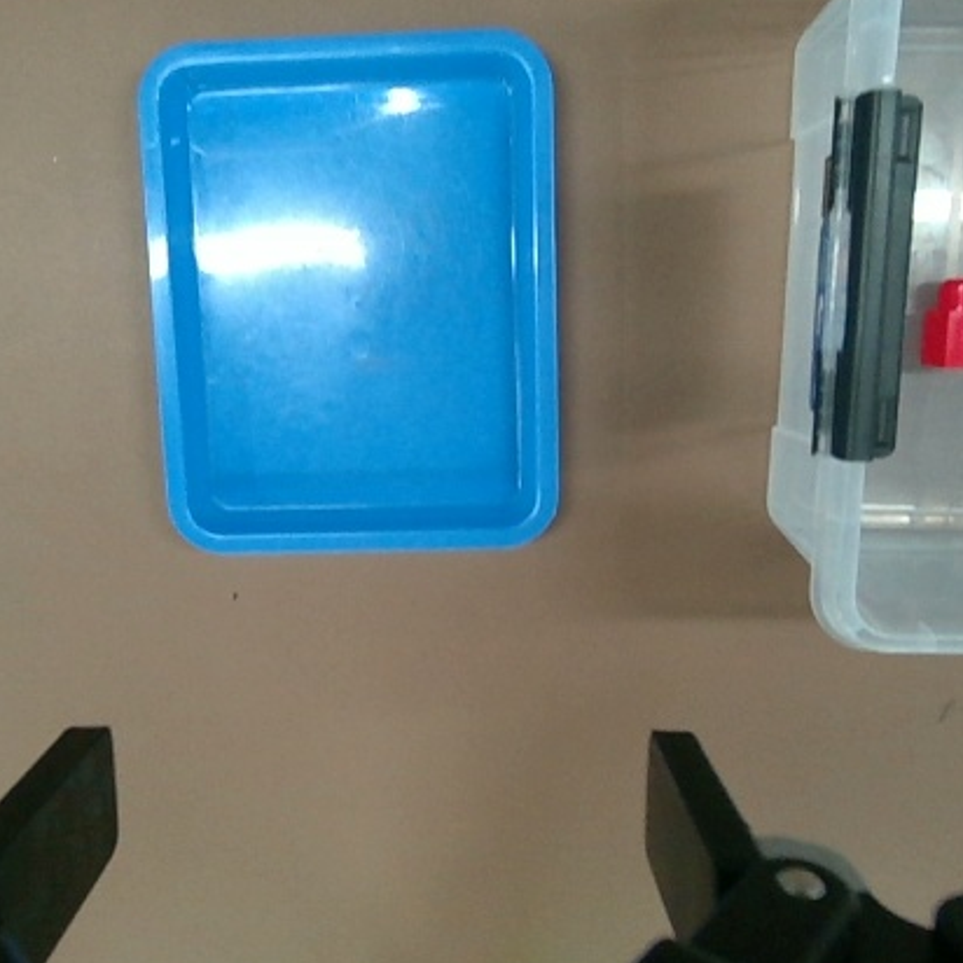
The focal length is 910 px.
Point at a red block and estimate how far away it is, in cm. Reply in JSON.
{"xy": [957, 323], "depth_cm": 57.2}
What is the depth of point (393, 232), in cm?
61.1
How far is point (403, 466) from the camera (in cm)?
63.7
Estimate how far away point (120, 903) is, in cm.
69.8
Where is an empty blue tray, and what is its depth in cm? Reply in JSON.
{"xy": [363, 536], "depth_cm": 61.8}
